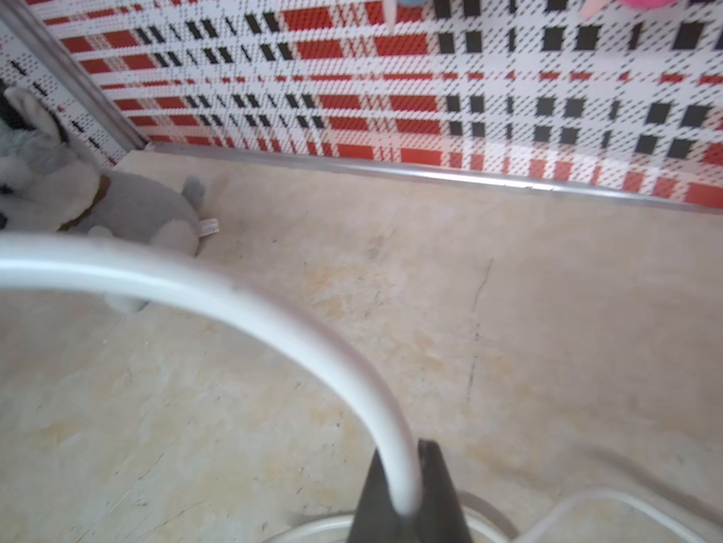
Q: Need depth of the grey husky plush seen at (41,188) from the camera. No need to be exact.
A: about 0.37 m
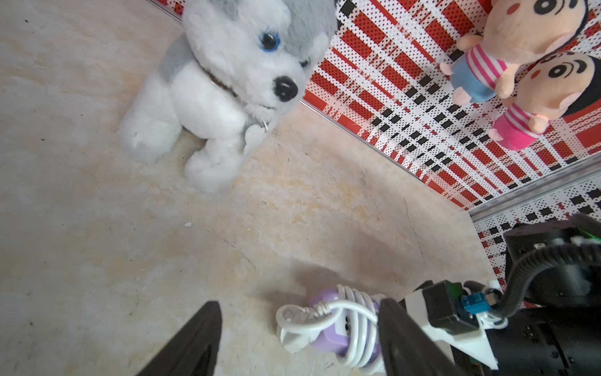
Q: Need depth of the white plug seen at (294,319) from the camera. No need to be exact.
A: about 0.23 m
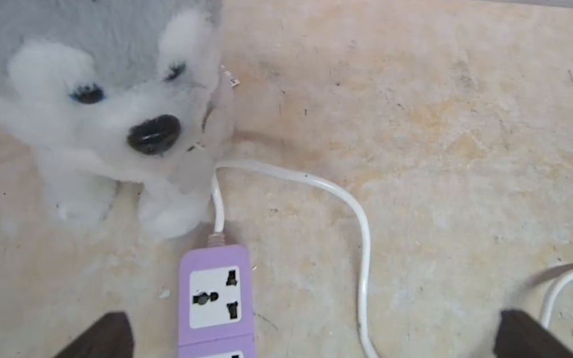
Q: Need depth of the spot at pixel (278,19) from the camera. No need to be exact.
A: about 0.41 m
